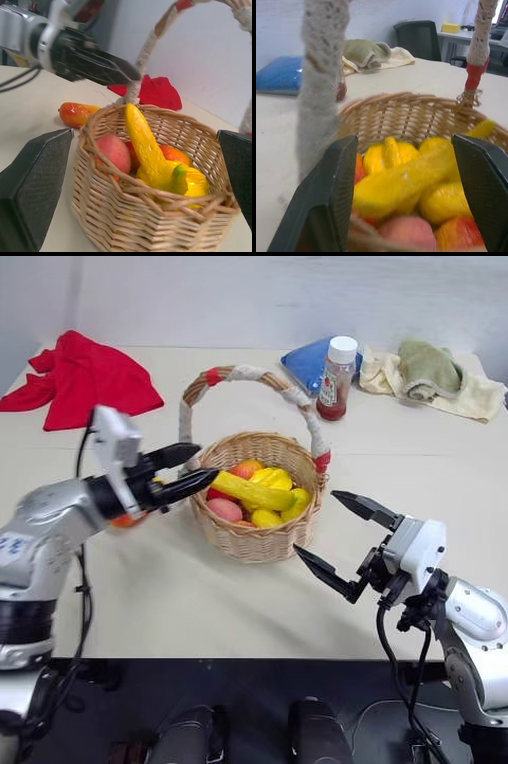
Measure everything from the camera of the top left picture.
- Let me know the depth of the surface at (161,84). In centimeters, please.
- The z-distance from the camera to the surface at (161,84) is 77.8 centimeters.
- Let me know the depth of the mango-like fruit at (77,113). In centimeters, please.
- The z-distance from the camera to the mango-like fruit at (77,113) is 39.8 centimeters.
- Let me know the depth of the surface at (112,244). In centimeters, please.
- The z-distance from the camera to the surface at (112,244) is 18.5 centimeters.
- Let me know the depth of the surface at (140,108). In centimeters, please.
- The z-distance from the camera to the surface at (140,108) is 31.9 centimeters.
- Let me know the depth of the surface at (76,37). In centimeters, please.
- The z-distance from the camera to the surface at (76,37) is 23.0 centimeters.
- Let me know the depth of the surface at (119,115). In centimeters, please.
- The z-distance from the camera to the surface at (119,115) is 30.5 centimeters.
